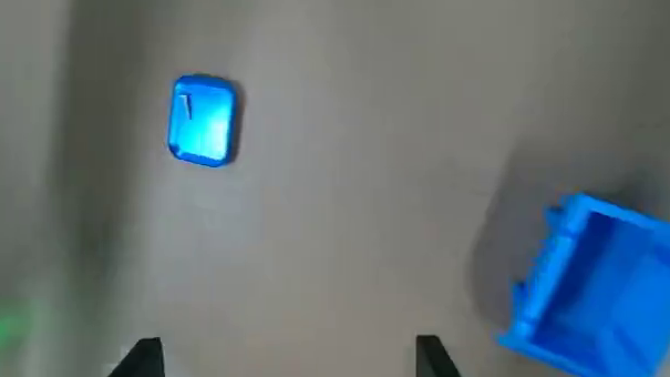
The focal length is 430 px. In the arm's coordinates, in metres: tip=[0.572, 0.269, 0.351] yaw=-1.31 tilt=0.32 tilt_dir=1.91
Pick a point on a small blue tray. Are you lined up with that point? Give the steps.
Small blue tray: at (593, 303)
Spot straight below the gripper: (408, 194)
Offset right in the image ≈ 0.188 m
Offset up in the image ≈ -0.105 m
Image right, in the arm's axes = (cos(yaw), sin(yaw)) = (cos(-1.31), sin(-1.31)) = (0.258, -0.966)
Image up, in the arm's axes = (-sin(yaw), cos(yaw)) = (0.966, 0.258)
Move = offset right * image right + offset up * image up = 0.188 * (0.258, -0.966) + (-0.105) * (0.966, 0.258) = (-0.053, -0.209) m
New position = tip + move = (0.572, 0.269) + (-0.053, -0.209) = (0.519, 0.060) m
Length of the move = sqrt((-0.053)^2 + (-0.209)^2) = 0.216 m
Lined up (within 0.02 m)? 0.216 >= 0.02, so no
